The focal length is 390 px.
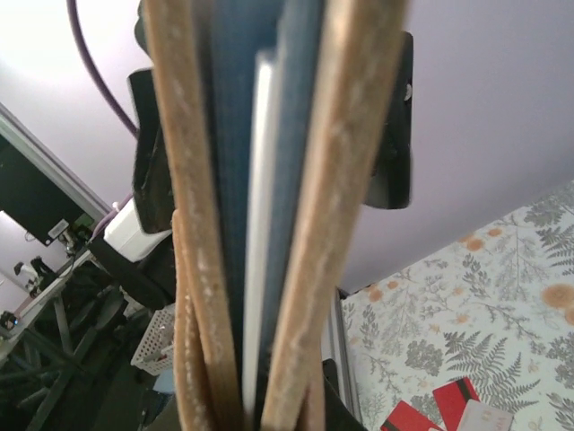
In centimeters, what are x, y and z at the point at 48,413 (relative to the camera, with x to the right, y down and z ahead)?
(-188.3, 156.7, 284.9)

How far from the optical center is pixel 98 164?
755mm

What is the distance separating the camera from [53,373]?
120.71 inches

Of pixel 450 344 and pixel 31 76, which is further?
pixel 31 76

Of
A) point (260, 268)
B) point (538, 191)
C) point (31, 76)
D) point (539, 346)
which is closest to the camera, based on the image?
point (260, 268)

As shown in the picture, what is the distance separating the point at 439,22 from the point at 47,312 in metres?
3.906

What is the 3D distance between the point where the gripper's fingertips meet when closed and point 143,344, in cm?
109.5

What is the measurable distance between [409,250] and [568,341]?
1.145 feet

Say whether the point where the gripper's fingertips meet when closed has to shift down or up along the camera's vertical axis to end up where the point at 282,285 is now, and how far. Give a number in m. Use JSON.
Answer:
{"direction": "up", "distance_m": 0.024}

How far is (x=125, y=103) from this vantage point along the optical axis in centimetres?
68.4

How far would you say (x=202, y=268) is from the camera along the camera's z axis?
0.201 ft

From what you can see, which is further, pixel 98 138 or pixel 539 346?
pixel 98 138

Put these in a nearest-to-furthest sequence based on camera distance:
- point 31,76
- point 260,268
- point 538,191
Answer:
point 260,268, point 31,76, point 538,191

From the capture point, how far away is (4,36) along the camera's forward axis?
627 mm

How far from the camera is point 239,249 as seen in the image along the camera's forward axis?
62 millimetres

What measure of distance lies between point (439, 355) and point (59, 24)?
2.678 ft

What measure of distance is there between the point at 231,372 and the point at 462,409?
1.851 ft

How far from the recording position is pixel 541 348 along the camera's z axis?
526mm

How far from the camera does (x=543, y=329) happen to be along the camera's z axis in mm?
545

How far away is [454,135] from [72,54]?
0.692 m

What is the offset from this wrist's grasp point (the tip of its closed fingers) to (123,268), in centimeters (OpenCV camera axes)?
(-18.9, 2.8, 34.8)

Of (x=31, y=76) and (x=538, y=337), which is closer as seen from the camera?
(x=538, y=337)

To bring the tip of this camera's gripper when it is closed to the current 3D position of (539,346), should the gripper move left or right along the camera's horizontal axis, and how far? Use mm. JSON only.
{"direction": "right", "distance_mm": 337}

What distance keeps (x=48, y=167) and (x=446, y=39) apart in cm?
76.9

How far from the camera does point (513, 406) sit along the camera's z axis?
0.496 m

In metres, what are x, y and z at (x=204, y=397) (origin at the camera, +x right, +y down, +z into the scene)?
(-0.014, 0.030, 0.062)

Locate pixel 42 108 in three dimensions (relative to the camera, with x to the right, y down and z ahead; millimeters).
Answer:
(-468, -205, 695)
